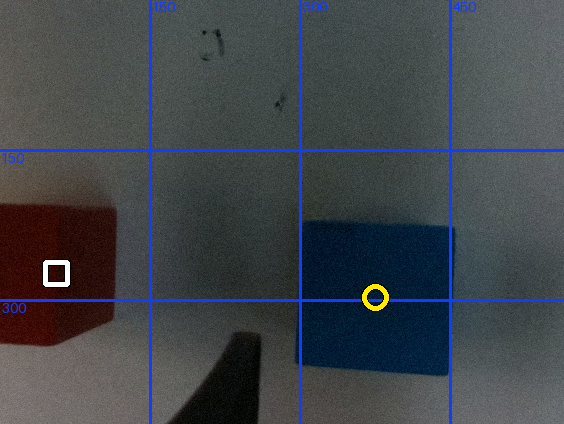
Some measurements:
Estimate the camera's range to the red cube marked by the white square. Depth: 0.188 m.
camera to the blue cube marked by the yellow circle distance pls 0.176 m.
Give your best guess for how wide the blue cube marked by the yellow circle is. It measures about 0.049 m.
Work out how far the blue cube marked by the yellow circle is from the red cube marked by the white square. Just about 0.110 m.
